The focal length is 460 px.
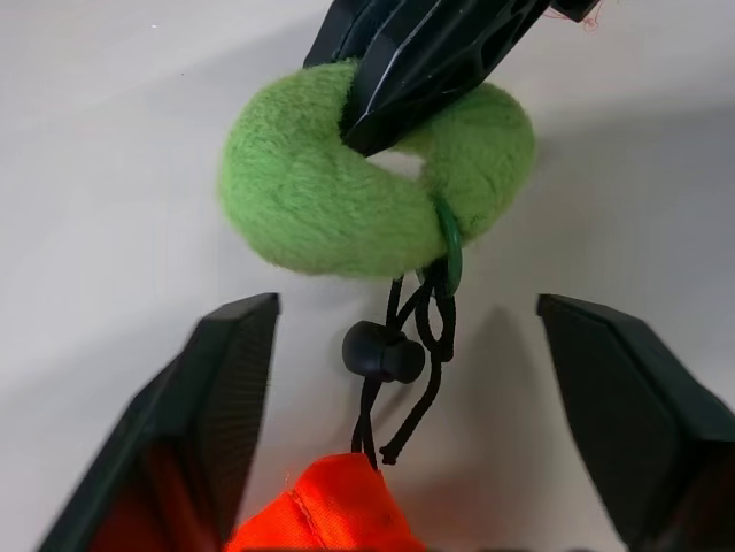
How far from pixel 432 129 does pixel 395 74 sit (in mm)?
18

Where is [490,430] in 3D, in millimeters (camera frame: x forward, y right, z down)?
(103, 28, 35)

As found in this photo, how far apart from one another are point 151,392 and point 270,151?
0.152ft

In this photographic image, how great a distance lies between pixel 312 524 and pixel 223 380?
0.126 feet

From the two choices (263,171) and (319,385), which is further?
(319,385)

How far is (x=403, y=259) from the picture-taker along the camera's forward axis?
87 millimetres

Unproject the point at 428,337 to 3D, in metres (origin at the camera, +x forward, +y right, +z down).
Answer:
(0.108, 0.015, 0.014)

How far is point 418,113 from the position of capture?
0.332 feet

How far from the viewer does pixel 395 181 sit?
88 mm

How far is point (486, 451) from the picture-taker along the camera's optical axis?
10.1cm

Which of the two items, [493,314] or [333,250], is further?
[493,314]

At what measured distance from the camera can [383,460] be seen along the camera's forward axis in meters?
0.105

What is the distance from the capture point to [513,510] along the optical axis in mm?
93

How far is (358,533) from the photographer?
8.6cm

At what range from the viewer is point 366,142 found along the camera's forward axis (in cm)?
10.1

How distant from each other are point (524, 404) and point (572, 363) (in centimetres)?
2.0

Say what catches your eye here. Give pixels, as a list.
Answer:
- fluffy green ring [309,206]
- black cord stopper [383,350]
